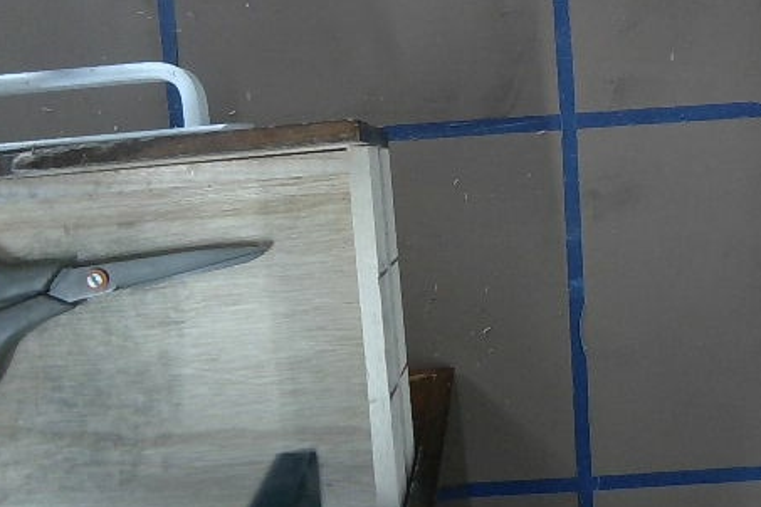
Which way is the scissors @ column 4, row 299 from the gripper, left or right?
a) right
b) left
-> b
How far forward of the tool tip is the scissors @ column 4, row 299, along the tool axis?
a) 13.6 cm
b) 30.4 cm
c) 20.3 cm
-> c
